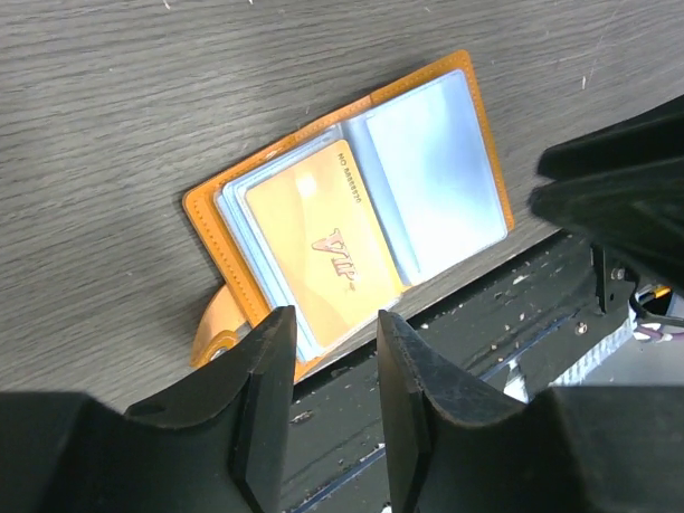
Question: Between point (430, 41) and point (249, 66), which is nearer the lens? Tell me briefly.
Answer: That's point (249, 66).

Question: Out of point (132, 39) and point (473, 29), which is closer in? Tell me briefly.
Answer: point (132, 39)

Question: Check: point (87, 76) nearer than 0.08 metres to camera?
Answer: No.

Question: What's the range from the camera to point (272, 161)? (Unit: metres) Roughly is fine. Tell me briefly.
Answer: It's roughly 0.21 metres from the lens.

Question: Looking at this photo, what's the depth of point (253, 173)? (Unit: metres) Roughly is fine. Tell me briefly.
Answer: 0.20 metres from the camera.

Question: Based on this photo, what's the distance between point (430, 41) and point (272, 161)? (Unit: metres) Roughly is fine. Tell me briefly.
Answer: Somewhere around 0.12 metres.

